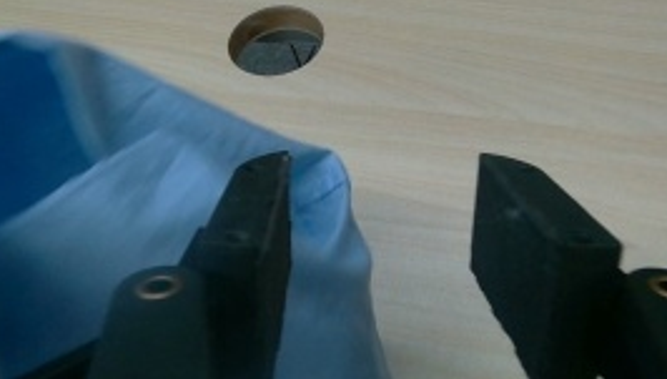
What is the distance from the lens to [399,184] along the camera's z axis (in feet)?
0.751

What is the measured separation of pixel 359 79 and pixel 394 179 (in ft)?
0.194

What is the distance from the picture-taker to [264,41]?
11.62 inches

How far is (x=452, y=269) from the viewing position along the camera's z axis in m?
0.208

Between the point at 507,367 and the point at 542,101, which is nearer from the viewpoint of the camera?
the point at 507,367

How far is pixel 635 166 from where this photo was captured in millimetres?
221

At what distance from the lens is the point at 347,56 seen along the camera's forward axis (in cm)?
26.9

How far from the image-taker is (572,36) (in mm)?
259

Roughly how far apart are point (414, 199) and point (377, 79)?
0.068 m

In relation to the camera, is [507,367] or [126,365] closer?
[126,365]

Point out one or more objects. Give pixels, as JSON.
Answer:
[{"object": "shirt", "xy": [116, 237]}]

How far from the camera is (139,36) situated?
0.292 meters

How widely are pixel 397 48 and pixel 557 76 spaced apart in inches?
3.01

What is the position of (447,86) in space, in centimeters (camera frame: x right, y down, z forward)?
(5.3, -4.8, 25.3)

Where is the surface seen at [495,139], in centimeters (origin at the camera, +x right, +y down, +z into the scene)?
(7.0, -2.2, 23.5)

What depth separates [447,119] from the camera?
0.243 m

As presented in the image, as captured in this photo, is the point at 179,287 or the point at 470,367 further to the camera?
the point at 470,367

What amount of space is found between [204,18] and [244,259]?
0.253 metres
